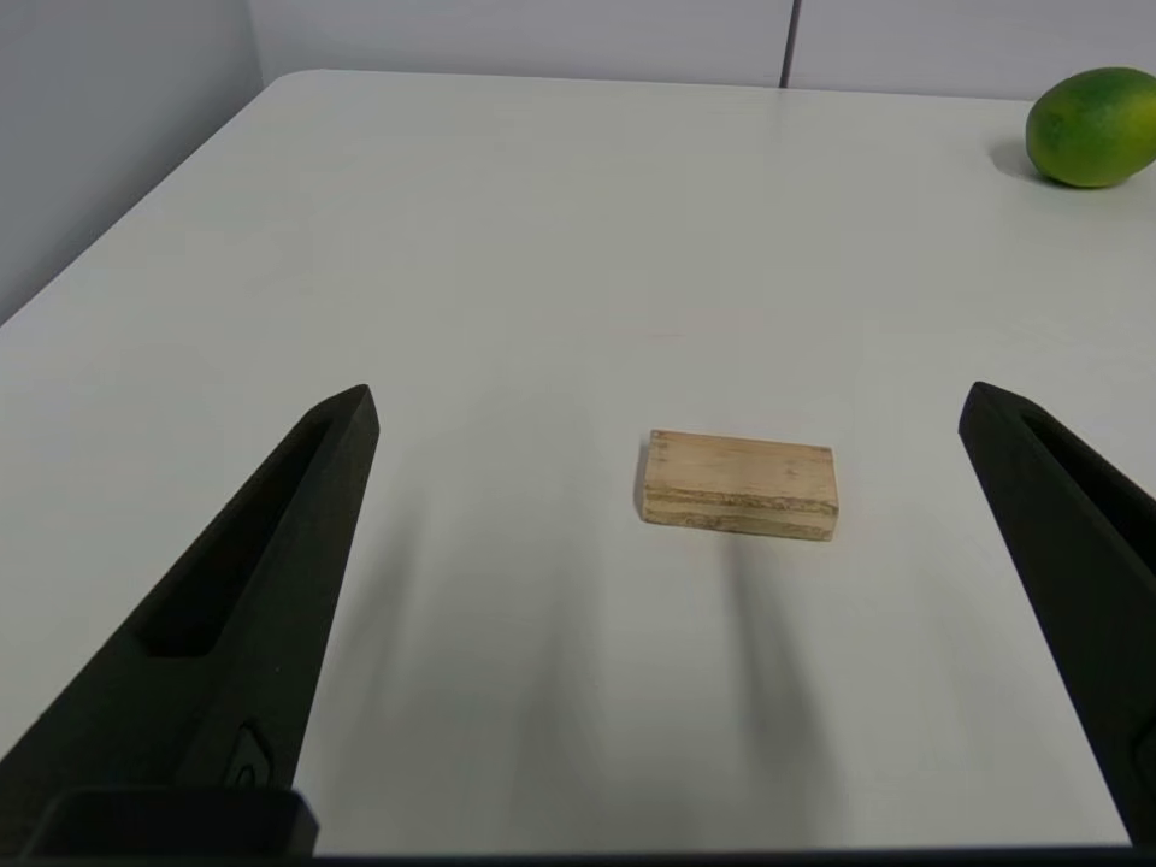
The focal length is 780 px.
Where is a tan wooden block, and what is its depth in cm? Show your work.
Location: (739, 485)
Endpoints: (644, 475), (836, 495)
Apparent span = √((836 − 644)² + (495 − 475)²) = 193 px
Physical span ≈ 5.9 cm
Distance from the camera = focal length × physical span ÷ apparent span = 780 × 5.9 ÷ 193 = 23.8 cm
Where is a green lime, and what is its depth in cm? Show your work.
Location: (1104, 122)
Endpoints: (1071, 77), (1131, 174)
Apparent span = √((1131 − 1071)² + (174 − 77)²) = 114 px
Physical span ≈ 6.6 cm
Distance from the camera = focal length × physical span ÷ apparent span = 780 × 6.6 ÷ 114 = 45.2 cm
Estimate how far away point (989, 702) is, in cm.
20.4
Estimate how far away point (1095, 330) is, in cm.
34.5
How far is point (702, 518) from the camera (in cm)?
24.4
